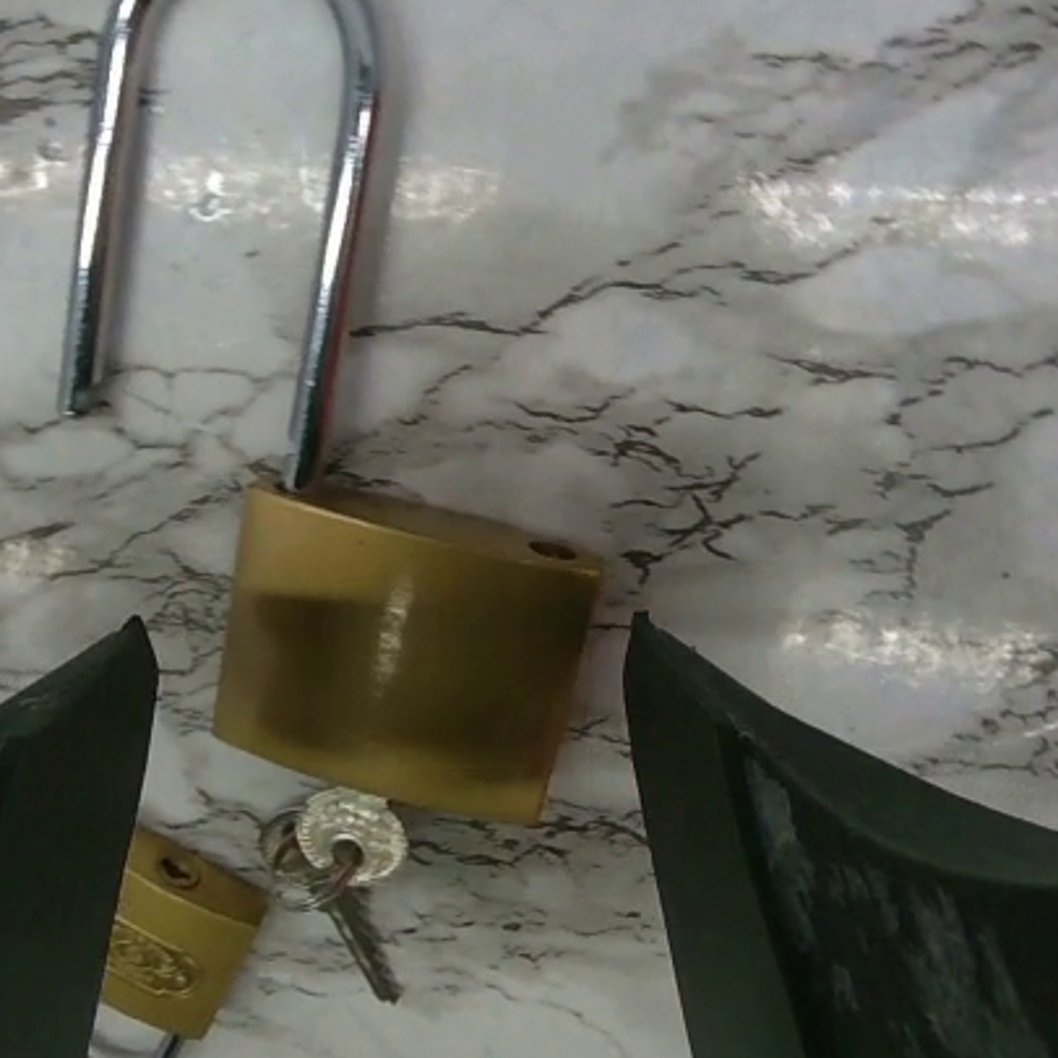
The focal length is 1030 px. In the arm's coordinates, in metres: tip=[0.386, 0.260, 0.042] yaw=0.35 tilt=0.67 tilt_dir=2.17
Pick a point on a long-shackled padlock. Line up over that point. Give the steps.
Long-shackled padlock: pixel (402, 634)
Where the gripper would land: (396, 645)
Offset right in the image ≈ 0.001 m
Offset up in the image ≈ 0.002 m
Image right, in the arm's axes = (cos(yaw), sin(yaw)) = (cos(0.35), sin(0.35)) = (0.939, 0.343)
Image up, in the arm's axes = (-sin(yaw), cos(yaw)) = (-0.343, 0.939)
Move = offset right × image right + offset up × image up = 0.001 × (0.939, 0.343) + 0.002 × (-0.343, 0.939) = (0.000, 0.002) m
Goal = tip + move = (0.386, 0.260) + (0.000, 0.002) = (0.386, 0.262) m
Length of the move = √(0.000² + 0.002²) = 0.002 m
Lined up before moving (within 0.02 m)? 0.002 < 0.02, so yes
